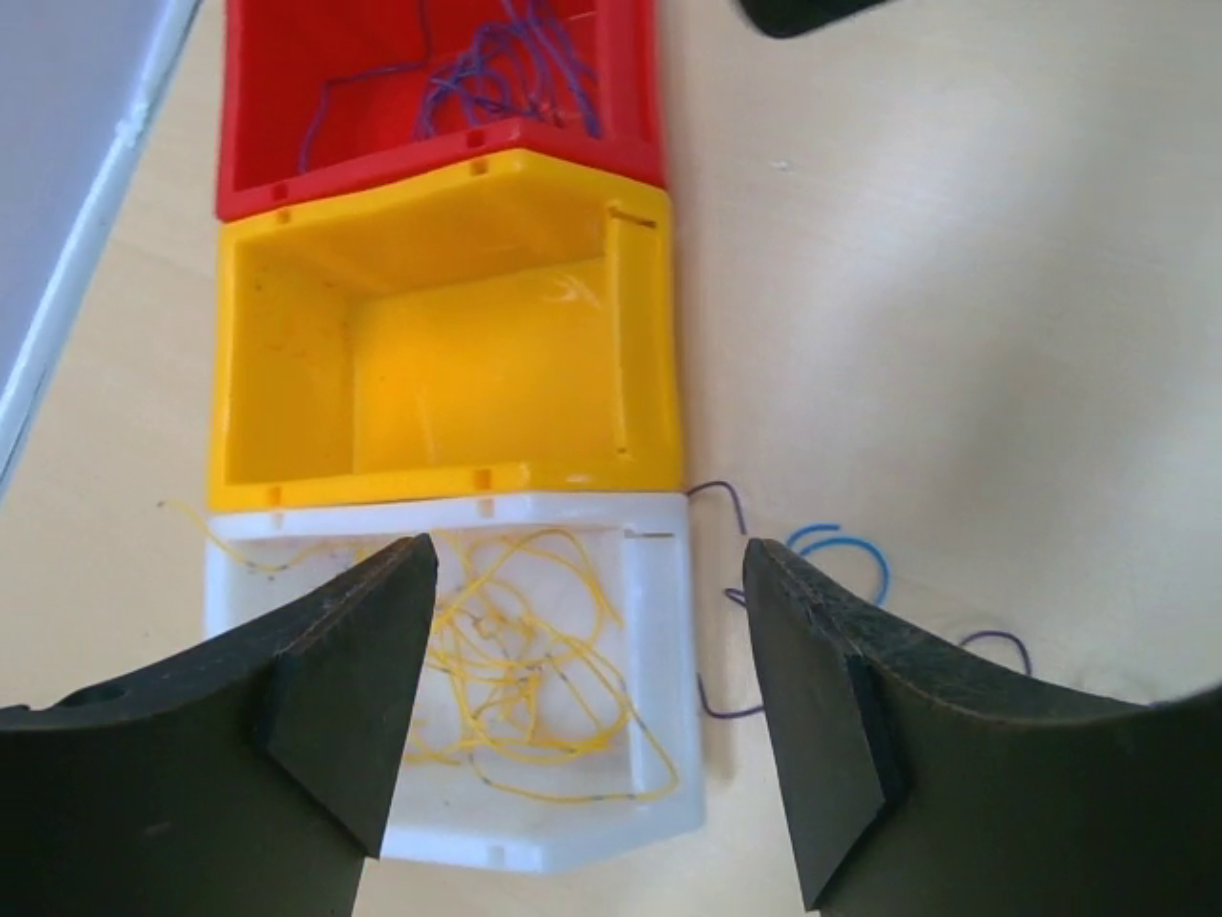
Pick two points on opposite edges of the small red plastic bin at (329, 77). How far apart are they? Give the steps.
Physical span ≈ 18.3 cm
Edges: (224, 110), (657, 110)
Span in pixels = 657 - 224 = 433 px
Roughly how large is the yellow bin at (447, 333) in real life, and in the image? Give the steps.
Physical span ≈ 18.2 cm
Edges: (218, 338), (672, 317)
Span in pixels = √((672 - 218)² + (338 - 317)²) = 454 px
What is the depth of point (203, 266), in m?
0.411
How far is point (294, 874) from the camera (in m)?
0.084
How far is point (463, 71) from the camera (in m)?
0.362
